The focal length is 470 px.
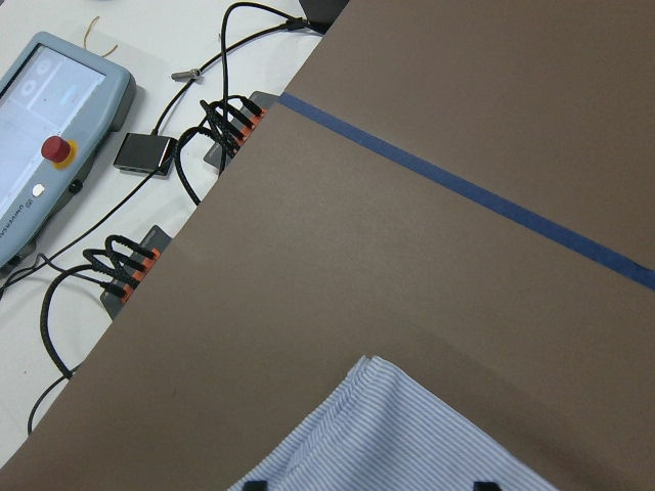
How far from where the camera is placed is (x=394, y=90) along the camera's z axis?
1.109 feet

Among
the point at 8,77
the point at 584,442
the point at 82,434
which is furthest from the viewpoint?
the point at 8,77

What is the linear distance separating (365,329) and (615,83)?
21.3 centimetres

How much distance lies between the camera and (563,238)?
26.6 cm

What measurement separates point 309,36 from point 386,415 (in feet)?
1.419

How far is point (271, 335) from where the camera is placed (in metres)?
0.305

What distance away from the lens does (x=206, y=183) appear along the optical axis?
0.498 metres

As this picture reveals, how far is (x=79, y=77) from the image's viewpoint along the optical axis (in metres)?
0.584

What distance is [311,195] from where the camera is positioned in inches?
13.02

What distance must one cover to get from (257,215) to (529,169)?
183mm

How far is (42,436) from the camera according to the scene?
0.336m

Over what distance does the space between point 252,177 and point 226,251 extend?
5.9 cm

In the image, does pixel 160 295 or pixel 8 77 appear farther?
pixel 8 77

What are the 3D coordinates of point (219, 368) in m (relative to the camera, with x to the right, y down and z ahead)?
(-0.071, 0.082, 0.309)

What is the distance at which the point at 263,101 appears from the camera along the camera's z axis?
481 mm

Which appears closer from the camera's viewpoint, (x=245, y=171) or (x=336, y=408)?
(x=336, y=408)

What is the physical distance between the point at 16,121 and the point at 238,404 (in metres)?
0.519

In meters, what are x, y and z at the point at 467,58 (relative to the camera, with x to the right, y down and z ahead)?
(0.096, -0.128, 0.327)

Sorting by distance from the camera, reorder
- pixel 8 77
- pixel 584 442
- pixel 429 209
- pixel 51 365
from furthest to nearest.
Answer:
pixel 8 77 → pixel 51 365 → pixel 429 209 → pixel 584 442

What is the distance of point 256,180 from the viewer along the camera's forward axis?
0.351 m

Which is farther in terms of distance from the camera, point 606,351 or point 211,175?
point 211,175

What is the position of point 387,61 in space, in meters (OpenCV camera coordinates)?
(0.043, -0.134, 0.349)

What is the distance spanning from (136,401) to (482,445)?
0.224 metres
